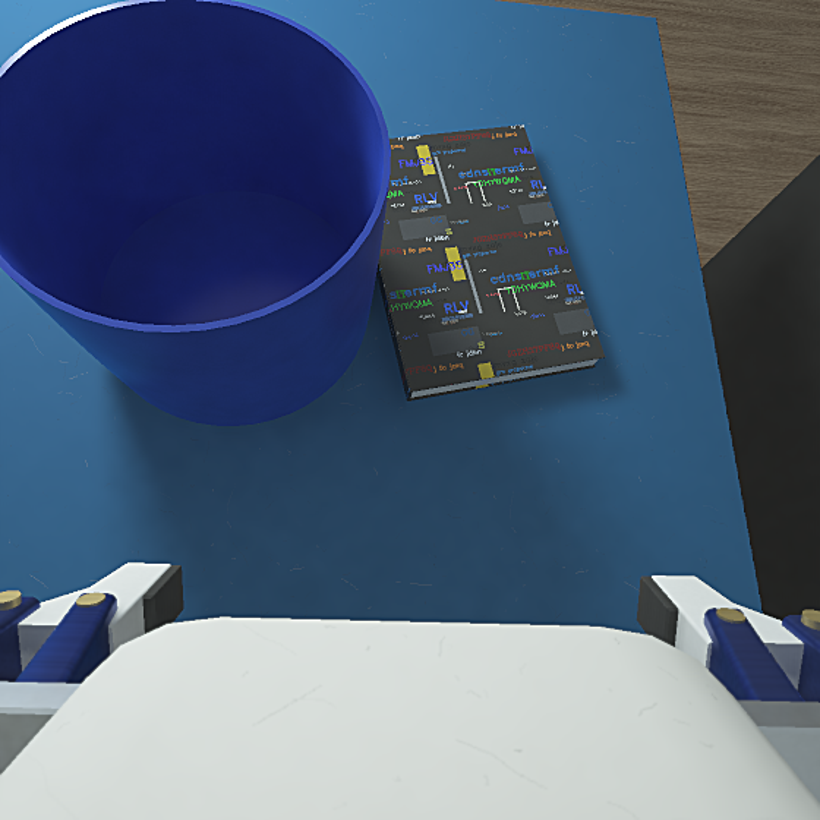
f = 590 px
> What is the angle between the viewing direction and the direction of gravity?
Around 20°.
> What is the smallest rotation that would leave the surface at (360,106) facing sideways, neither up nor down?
Around 1°.
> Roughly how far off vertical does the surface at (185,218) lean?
Around 90°.
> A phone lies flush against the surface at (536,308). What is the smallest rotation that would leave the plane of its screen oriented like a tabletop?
Around 0°.
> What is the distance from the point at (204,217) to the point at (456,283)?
Around 20 centimeters.
